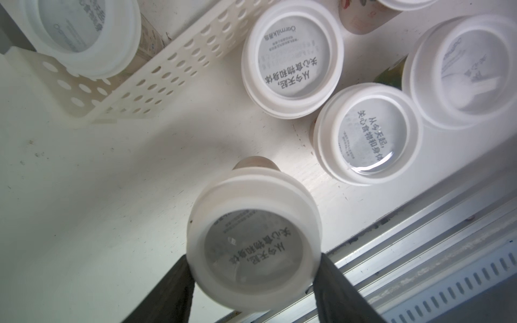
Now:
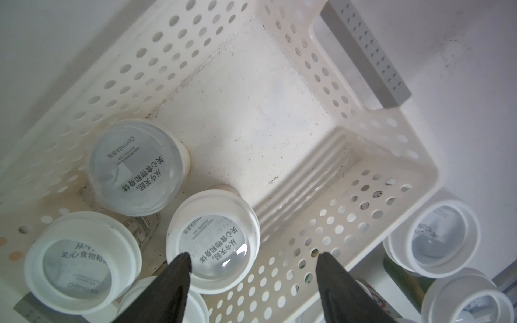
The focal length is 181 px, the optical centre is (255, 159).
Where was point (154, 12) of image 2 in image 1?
out of view
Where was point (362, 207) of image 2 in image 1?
out of view
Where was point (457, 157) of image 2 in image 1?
out of view
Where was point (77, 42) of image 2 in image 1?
out of view
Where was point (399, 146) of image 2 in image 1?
out of view
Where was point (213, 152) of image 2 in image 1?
out of view
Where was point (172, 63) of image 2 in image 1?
out of view
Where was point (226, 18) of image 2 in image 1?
out of view
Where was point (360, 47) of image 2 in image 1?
out of view
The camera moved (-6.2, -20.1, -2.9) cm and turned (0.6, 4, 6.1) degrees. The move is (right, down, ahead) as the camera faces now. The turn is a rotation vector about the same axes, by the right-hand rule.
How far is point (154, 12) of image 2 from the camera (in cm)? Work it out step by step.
Same point in image 1: out of view, so can't triangulate
Estimated depth: about 10.9 cm
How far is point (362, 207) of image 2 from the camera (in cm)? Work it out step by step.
Same point in image 1: out of view, so can't triangulate
Estimated depth: about 16.2 cm
